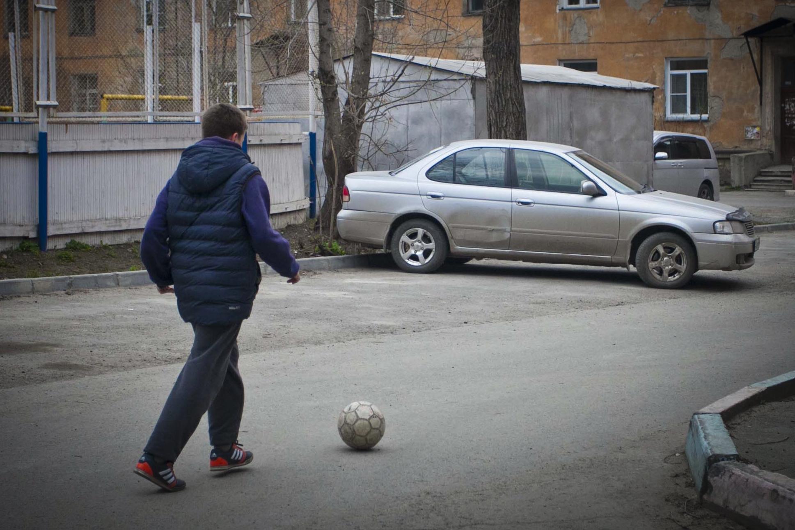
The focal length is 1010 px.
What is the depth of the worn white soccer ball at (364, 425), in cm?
535.2
